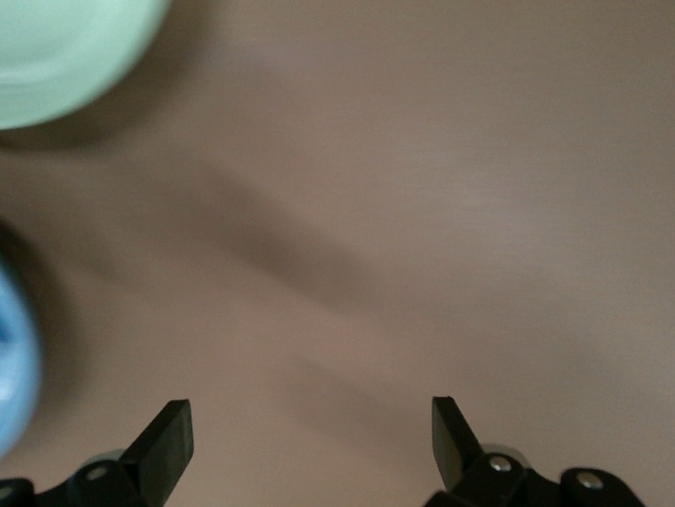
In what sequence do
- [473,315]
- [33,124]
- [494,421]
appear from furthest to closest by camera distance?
[494,421] → [473,315] → [33,124]

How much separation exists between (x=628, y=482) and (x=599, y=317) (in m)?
0.14

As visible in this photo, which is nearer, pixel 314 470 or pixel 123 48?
pixel 123 48

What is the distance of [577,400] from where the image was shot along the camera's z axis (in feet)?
0.92

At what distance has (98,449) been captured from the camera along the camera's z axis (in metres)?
0.27

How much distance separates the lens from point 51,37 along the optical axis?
0.664ft

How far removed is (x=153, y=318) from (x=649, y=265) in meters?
0.31

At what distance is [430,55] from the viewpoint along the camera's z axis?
0.21 metres

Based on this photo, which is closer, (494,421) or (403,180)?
(403,180)

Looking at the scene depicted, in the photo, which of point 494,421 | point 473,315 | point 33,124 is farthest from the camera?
point 494,421

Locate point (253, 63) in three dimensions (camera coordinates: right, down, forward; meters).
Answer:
(-0.045, -0.099, 0.211)

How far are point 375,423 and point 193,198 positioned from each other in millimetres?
187

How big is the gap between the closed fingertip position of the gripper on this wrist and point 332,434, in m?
0.13

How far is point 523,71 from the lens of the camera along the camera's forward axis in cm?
21.9

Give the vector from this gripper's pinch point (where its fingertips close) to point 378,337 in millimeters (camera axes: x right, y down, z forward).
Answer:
(35, -8, 95)

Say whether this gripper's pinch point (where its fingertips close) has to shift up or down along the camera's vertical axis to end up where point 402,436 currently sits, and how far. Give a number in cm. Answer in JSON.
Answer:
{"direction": "down", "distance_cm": 6.6}

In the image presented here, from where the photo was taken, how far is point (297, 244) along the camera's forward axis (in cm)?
23.9

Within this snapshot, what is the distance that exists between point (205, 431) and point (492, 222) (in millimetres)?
229

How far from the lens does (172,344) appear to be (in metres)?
0.25

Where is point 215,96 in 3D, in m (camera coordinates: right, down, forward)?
(-0.066, -0.084, 0.215)

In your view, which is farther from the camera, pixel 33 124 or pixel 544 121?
pixel 544 121

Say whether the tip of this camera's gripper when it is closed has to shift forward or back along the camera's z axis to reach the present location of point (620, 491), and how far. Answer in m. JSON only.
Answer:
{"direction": "back", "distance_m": 0.072}

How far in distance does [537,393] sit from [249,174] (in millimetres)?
237

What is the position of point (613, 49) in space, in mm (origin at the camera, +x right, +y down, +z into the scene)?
(147, -111, 218)

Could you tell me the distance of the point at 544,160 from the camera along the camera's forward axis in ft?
0.76

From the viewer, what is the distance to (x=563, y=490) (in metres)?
0.10

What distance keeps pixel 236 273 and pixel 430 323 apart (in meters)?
0.12
